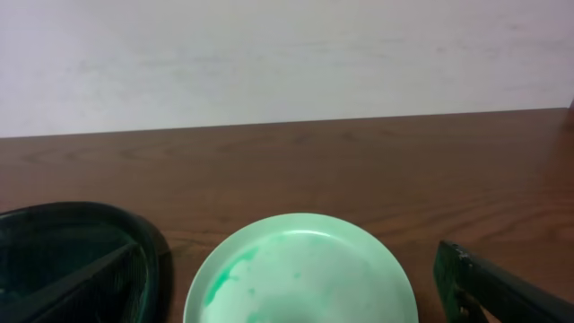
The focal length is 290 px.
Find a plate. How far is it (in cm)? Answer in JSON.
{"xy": [300, 269], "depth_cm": 28.1}
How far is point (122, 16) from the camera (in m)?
0.524
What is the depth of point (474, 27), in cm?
52.2
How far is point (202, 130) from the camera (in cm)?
61.4
